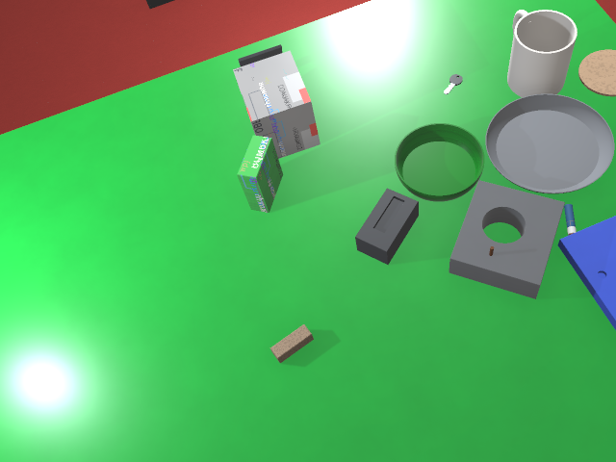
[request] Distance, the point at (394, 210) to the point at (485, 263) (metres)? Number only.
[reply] 0.140
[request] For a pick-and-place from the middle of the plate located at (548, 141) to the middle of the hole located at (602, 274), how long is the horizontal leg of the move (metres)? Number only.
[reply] 0.204
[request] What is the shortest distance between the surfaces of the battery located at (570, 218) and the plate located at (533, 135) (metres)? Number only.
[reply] 0.015
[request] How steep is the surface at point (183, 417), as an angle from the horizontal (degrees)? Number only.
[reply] 0
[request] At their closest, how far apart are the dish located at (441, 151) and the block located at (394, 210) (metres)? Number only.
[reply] 0.016
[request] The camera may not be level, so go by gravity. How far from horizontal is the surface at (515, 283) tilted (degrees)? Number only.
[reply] 89
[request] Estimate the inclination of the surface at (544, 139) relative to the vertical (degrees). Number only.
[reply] 90
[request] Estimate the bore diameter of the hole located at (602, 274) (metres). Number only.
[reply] 0.011
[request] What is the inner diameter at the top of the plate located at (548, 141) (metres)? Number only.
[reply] 0.166
